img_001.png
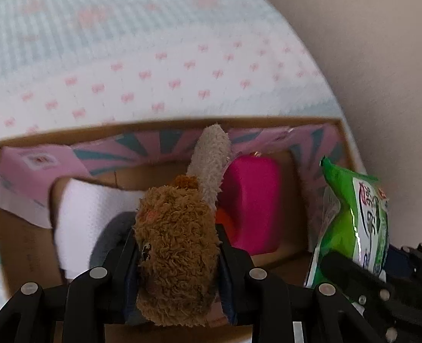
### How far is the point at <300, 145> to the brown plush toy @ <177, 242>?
217 mm

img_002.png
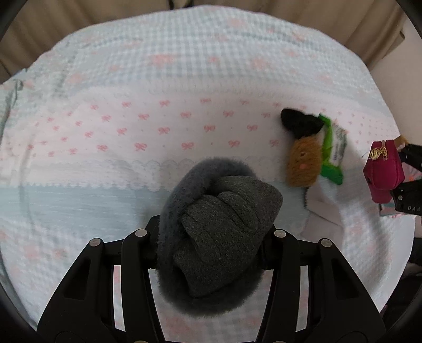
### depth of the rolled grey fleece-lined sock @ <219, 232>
69 mm

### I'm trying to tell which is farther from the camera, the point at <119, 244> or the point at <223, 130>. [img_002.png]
the point at <223, 130>

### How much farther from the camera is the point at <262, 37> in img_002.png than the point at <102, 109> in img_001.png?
69 mm

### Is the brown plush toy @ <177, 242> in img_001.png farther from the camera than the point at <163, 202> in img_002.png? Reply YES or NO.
NO

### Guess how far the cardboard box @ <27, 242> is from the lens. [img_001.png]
141 mm

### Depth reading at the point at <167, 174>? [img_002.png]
187 mm

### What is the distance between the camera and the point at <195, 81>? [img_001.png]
281 mm

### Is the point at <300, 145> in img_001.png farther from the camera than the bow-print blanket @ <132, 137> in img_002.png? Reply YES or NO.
YES

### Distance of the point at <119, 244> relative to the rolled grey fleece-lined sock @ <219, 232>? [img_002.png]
54 mm

